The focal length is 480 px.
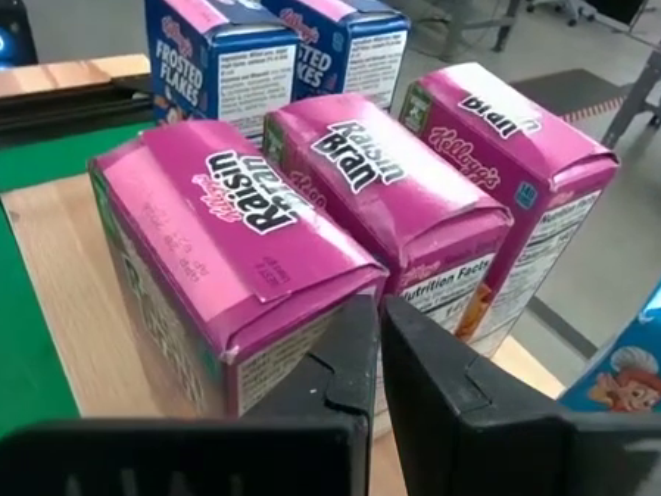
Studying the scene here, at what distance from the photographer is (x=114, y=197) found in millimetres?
116

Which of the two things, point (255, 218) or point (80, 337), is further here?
point (80, 337)

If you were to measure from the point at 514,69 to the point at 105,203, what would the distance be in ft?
11.28

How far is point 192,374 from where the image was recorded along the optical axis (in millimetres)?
119

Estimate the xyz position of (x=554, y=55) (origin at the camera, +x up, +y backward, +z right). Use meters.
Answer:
(1.412, -3.419, 1.639)

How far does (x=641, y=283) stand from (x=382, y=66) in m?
1.90

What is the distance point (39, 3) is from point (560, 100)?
3112 millimetres

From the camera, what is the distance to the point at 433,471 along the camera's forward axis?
0.226ft

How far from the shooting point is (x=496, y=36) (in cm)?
348.1

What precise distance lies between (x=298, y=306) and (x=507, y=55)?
3.69 metres

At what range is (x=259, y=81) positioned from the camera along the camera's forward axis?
20.9 centimetres

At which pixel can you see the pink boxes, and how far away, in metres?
(242, 256), 0.105 metres

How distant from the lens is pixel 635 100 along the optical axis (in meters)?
2.38

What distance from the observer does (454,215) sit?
4.91 inches

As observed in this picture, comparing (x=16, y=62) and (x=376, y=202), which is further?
(x=16, y=62)

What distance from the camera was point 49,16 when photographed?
2.62 m

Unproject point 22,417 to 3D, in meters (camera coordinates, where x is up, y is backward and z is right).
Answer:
(-0.117, -0.336, -0.212)

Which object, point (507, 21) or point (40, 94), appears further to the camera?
point (507, 21)
